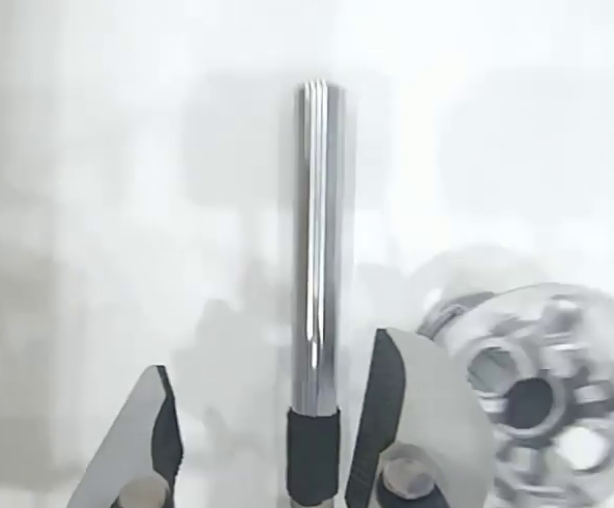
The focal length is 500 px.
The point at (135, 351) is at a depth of 0.187 m.
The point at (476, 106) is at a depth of 0.165 m.
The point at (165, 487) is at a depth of 0.081 m.
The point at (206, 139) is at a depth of 0.178 m.
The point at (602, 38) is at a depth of 0.159 m.
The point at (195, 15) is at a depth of 0.176 m.
